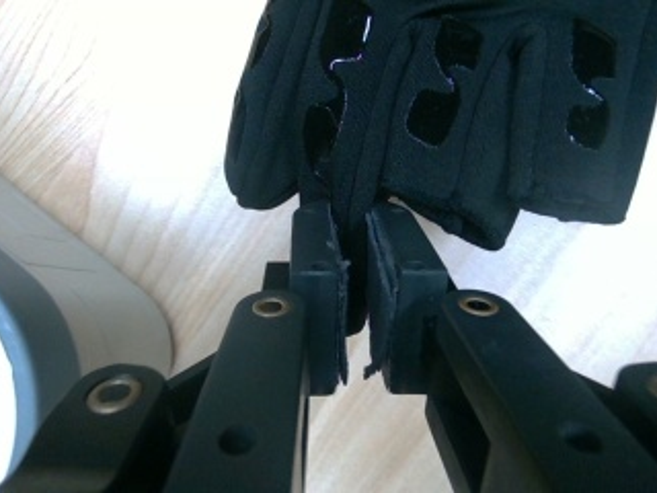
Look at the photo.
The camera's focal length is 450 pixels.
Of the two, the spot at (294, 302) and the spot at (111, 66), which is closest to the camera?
spot at (294, 302)
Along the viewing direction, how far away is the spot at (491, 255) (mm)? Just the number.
165
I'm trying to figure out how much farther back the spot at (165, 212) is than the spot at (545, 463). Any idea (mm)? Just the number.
127
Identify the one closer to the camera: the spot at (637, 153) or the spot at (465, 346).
spot at (465, 346)
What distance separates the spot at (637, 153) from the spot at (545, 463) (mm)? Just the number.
69
